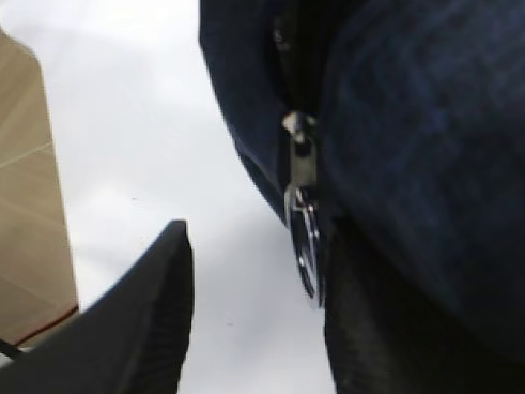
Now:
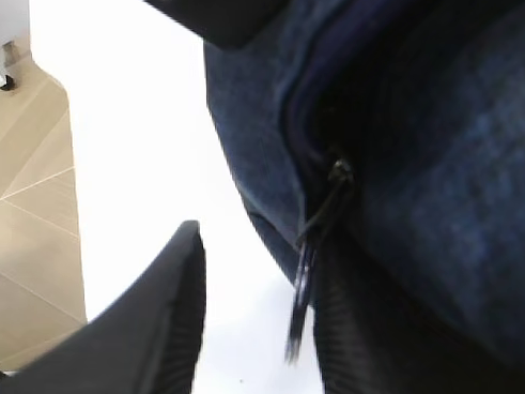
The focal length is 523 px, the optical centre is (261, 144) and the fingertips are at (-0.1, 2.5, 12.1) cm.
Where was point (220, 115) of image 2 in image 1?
[213, 46]
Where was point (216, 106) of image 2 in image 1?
[209, 38]
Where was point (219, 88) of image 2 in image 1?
[214, 19]
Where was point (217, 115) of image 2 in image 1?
[210, 47]
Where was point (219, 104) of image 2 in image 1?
[213, 35]
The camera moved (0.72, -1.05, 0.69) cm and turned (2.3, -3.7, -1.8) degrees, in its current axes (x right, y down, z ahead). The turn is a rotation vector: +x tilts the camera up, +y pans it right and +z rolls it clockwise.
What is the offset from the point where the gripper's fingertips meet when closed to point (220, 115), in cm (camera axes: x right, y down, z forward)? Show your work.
In image 1: (213, 46)
Lens distortion: small
Corrected for the turn = (213, 46) rotated by (-2.3, 3.7, 1.8) degrees = (250, 67)
Shift in y = 67 - 115 = -48 px
Pixels from centre = 67 - 144 = -77 px
Depth = (focal length * move down - pixels from centre * move ahead) / shift = (523 * (-1.05) - (-77) * 0.69) / (-48) = (-549.15 - (-53.13)) / (-48) = -496.02 / (-48) = 10.3 cm
Right of the camera = (x - centre x) * depth / focal length = (220 - 261) * 10.3 / 523 = -0.8 cm
Down from the camera = (y - centre y) * depth / focal length = (115 - 144) * 10.3 / 523 = -0.6 cm
Offset = (right, down, depth) - fingertips = (-0.8, -0.6, 10.3) - (-0.1, 2.5, 12.1) = (-0.7, -3.1, -1.8) cm
Would closing now pinch that exact spot? no
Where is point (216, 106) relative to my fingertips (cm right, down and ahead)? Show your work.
In image 1: (209, 38)
Lens distortion: small
Corrected for the turn = (209, 38) rotated by (-2.3, 3.7, 1.8) degrees = (246, 59)
Shift in y = 59 - 106 = -47 px
Pixels from centre = 59 - 144 = -85 px
Depth = (focal length * move down - pixels from centre * move ahead) / shift = (523 * (-1.05) - (-85) * 0.69) / (-47) = (-549.15 - (-58.65)) / (-47) = -490.5 / (-47) = 10.4 cm
Right of the camera = (x - centre x) * depth / focal length = (216 - 261) * 10.4 / 523 = -0.9 cm
Down from the camera = (y - centre y) * depth / focal length = (106 - 144) * 10.4 / 523 = -0.8 cm
Offset = (right, down, depth) - fingertips = (-0.9, -0.8, 10.4) - (-0.1, 2.5, 12.1) = (-0.8, -3.3, -1.7) cm
Would closing now pinch that exact spot? no
